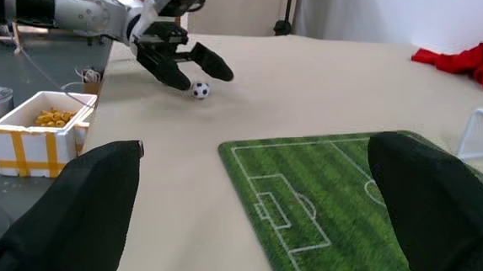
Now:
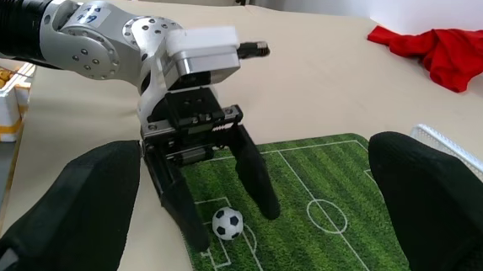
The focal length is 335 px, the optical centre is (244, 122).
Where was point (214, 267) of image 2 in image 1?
[274, 228]
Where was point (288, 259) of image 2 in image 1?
[350, 226]
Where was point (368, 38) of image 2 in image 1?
[412, 59]
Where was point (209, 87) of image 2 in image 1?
moved
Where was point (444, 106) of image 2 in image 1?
out of view
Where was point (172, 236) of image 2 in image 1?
[231, 202]
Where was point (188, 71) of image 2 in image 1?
moved
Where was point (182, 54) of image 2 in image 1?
moved
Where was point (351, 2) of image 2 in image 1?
[391, 31]
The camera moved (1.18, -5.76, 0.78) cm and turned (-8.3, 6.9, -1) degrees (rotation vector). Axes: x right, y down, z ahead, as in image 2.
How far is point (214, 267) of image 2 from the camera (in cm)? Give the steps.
Match in image 1: (274, 228)
Lens distortion: small
With the camera's turn undone = (274, 228) rotated by (8.3, -6.9, 1) degrees = (232, 176)
Parallax in y = 176 − 267 = -91 px
Pixels from centre = 176 − 122 = 54 px
Depth = (focal length × move down − pixels from centre × move ahead) / parallax = (335 × (-5.76) − 54 × 0.78) / (-91) = (-1929.6 − 42.12) / (-91) = -1971.72 / (-91) = 21.7 cm
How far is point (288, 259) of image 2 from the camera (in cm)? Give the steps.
Match in image 1: (350, 226)
Lens distortion: small
With the camera's turn undone = (350, 226) rotated by (8.3, -6.9, 1) degrees = (303, 174)
Parallax in y = 174 − 259 = -85 px
Pixels from centre = 174 − 122 = 52 px
Depth = (focal length × move down − pixels from centre × move ahead) / parallax = (335 × (-5.76) − 52 × 0.78) / (-85) = (-1929.6 − 40.56) / (-85) = -1970.16 / (-85) = 23.2 cm
